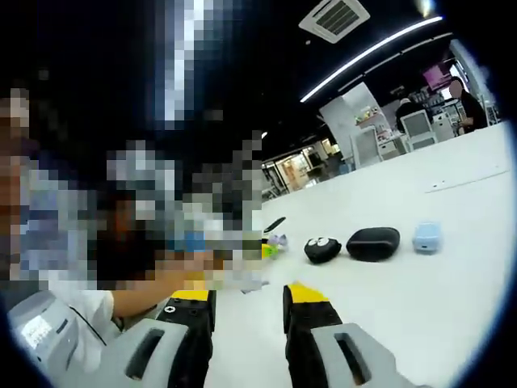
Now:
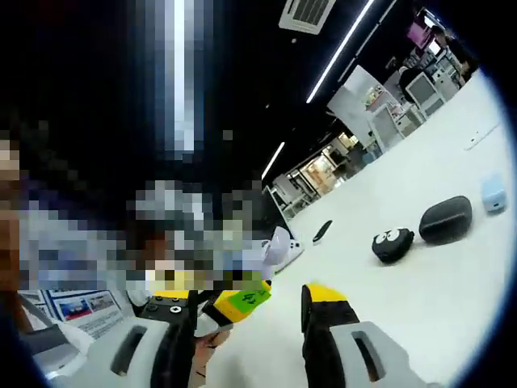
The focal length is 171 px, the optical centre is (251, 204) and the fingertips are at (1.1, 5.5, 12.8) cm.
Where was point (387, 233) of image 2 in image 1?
[319, 239]
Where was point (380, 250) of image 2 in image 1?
[310, 251]
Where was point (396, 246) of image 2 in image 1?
[323, 251]
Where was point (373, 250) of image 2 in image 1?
[304, 250]
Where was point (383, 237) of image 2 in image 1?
[315, 241]
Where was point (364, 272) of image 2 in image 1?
[294, 266]
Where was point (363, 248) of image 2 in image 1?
[298, 246]
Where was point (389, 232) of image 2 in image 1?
[321, 238]
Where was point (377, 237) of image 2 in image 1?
[311, 240]
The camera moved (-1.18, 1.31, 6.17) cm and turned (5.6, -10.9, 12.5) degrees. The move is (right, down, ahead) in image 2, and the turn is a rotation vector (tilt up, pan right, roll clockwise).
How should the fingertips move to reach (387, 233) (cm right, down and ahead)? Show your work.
In image 1: (319, 239)
Lens distortion: too large to triangulate
Depth ≈ 19.0 cm
Right of the camera ≈ 19.9 cm
Down from the camera ≈ 4.2 cm
From the fingertips = (right, down, depth) - fingertips = (19.9, 4.2, 19.0) - (1.1, 5.5, 12.8) = (18.8, -1.3, 6.2) cm
If I closed now, would that point be between the fingertips? no
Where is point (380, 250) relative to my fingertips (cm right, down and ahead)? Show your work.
In image 1: (310, 251)
Lens distortion: too large to triangulate
Depth ≈ 18.6 cm
Right of the camera ≈ 18.2 cm
Down from the camera ≈ 6.6 cm
From the fingertips = (right, down, depth) - fingertips = (18.2, 6.6, 18.6) - (1.1, 5.5, 12.8) = (17.1, 1.1, 5.8) cm
If I closed now, would that point be between the fingertips? no
